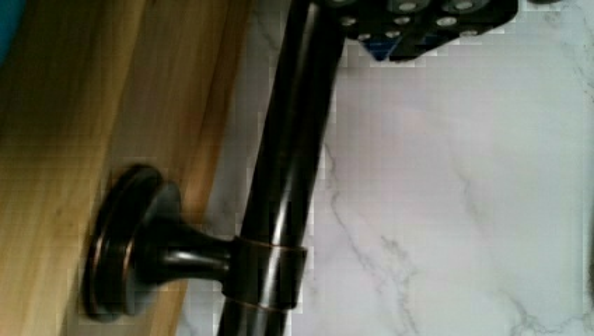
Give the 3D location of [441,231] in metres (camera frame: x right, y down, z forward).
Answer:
(0.122, 0.060, 0.381)

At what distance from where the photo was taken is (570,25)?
0.392 meters

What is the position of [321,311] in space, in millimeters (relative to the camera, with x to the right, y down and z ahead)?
(15, 128, 374)

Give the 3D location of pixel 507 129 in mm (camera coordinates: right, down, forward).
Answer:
(181, -30, 385)

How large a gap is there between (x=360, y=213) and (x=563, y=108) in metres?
0.205

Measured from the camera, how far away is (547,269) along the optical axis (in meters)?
0.385

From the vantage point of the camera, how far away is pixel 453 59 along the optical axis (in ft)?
1.271

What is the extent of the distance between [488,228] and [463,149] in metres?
0.074

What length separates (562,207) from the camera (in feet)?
1.270

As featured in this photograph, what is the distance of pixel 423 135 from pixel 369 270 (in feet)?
0.422

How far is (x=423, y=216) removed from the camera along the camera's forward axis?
38.0cm

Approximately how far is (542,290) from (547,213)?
0.068 meters

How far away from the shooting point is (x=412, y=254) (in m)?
0.379

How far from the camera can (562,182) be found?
387mm

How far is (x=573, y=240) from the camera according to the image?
0.386 meters

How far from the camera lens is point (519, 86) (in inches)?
15.25

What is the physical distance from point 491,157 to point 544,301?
0.136 meters
